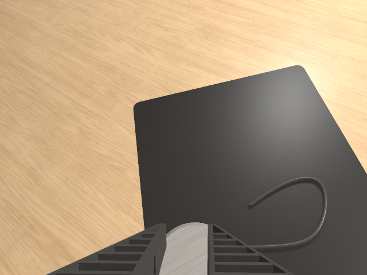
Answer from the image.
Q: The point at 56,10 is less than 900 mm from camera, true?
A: yes
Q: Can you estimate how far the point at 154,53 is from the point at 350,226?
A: 437 mm
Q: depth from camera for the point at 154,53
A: 573 mm
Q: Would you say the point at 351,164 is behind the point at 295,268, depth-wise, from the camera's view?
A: yes
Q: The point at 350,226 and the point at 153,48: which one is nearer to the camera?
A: the point at 350,226
